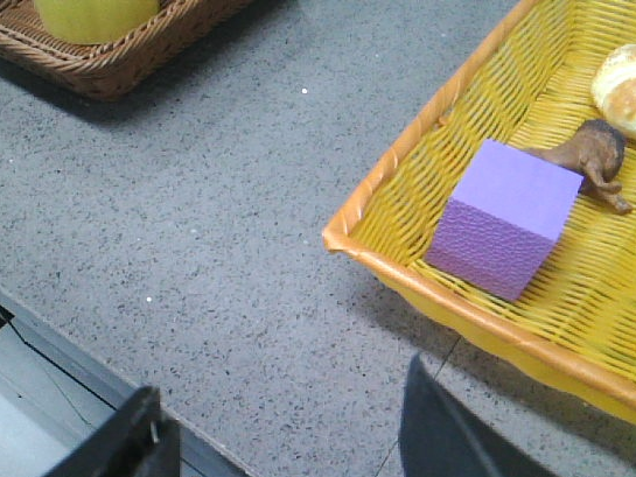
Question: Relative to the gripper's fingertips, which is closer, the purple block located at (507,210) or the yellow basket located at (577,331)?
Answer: the purple block

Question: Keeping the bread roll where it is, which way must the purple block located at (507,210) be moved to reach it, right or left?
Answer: right

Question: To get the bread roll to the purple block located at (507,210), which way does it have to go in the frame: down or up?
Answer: down

